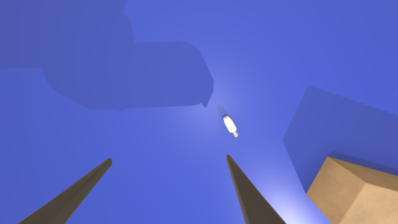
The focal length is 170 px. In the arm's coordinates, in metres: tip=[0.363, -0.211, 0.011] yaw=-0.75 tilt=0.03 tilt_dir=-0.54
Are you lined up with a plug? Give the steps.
Plug: at (230, 126)
Where the gripper would land: (177, 121)
Gap right in the picture ≈ 0.071 m
Gap up in the picture ≈ -0.005 m
Picture right, in the arm's axes = (cos(yaw), sin(yaw)) = (cos(-0.75), sin(-0.75)) = (0.732, -0.682)
Picture up, in the arm's axes = (-sin(yaw), cos(yaw)) = (0.682, 0.732)
Move = gap right · picture right + gap up · picture up = 0.071 · (0.732, -0.682) + (-0.005) · (0.682, 0.732) = (0.049, -0.052) m
Goal = tip + move = (0.363, -0.211) + (0.049, -0.052) = (0.412, -0.263) m
Distance to move = √(0.049² + (-0.052)²) = 0.071 m
Lined up (within 0.02 m)? 0.071 ≥ 0.02, so no
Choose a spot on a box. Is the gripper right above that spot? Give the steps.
Box: at (354, 193)
Where the gripper would land: (177, 121)
Gap right in the picture ≈ 0.219 m
Gap up in the picture ≈ -0.083 m
Picture right, in the arm's axes = (cos(yaw), sin(yaw)) = (cos(-0.75), sin(-0.75)) = (0.732, -0.682)
Picture up, in the arm's axes = (-sin(yaw), cos(yaw)) = (0.682, 0.732)
Move = gap right · picture right + gap up · picture up = 0.219 · (0.732, -0.682) + (-0.083) · (0.682, 0.732) = (0.104, -0.210) m
Goal = tip + move = (0.363, -0.211) + (0.104, -0.210) = (0.467, -0.421) m
Distance to move = √(0.104² + (-0.210)²) = 0.234 m
Lined up (within 0.02 m)? 0.234 ≥ 0.02, so no
